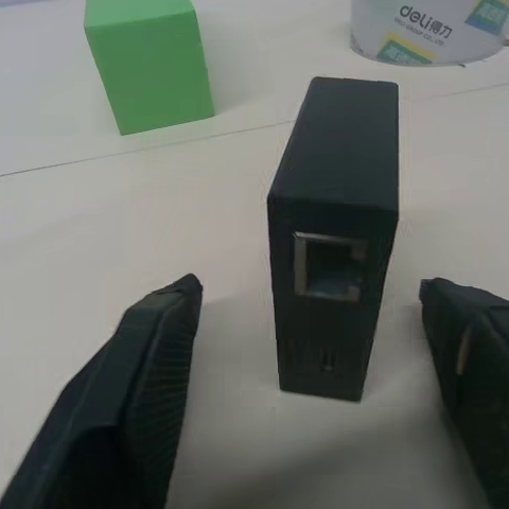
The small black box at (x=334, y=223) is roughly 21 mm across.
Measured from the camera, the small black box at (x=334, y=223) is 67 mm away.
The object referred to as the small black box at (x=334, y=223) is roughly 76 mm long.
